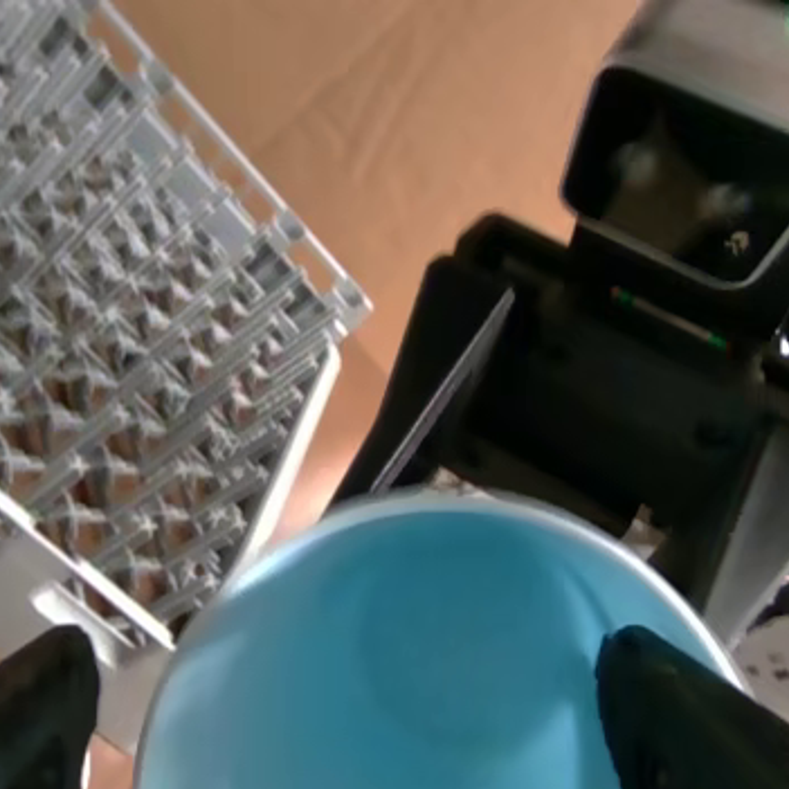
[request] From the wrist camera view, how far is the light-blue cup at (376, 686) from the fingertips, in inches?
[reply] approx 0.7 inches
